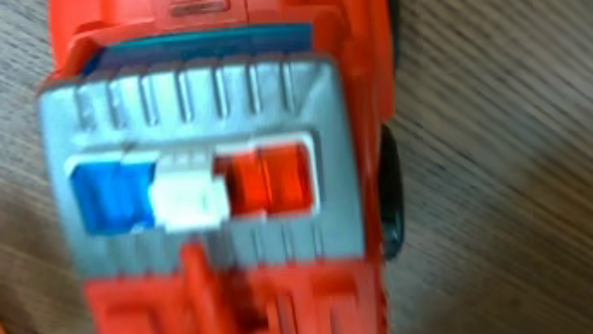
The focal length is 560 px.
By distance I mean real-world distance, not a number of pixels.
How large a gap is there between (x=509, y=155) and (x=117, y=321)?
10.5cm

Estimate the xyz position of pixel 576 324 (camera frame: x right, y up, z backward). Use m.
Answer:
(0.089, -0.050, -0.174)

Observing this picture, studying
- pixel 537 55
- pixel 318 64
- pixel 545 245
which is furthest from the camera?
pixel 545 245

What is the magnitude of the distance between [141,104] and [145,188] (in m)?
0.01

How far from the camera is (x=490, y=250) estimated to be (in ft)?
0.52

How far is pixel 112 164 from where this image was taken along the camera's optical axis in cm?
7.9

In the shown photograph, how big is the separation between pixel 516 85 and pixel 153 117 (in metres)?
0.09

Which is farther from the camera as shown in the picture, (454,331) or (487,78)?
(454,331)

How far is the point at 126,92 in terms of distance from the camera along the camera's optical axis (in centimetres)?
7.6

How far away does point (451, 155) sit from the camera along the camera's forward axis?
0.475 feet

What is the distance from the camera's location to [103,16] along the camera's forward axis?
0.09 metres

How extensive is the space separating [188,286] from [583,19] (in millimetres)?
107

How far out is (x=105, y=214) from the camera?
8.2 centimetres

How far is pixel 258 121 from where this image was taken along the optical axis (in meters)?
0.08

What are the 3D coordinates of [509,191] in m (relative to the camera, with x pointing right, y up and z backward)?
(0.058, -0.007, -0.150)

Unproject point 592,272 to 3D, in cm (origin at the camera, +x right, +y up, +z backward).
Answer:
(8.9, -3.2, -16.4)

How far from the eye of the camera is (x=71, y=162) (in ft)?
0.26

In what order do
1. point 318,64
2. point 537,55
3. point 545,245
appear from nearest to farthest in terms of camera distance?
point 318,64 < point 537,55 < point 545,245

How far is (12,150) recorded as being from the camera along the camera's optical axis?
146 millimetres

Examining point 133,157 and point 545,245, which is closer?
point 133,157

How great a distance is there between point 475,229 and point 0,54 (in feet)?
0.43

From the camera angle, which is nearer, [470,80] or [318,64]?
[318,64]
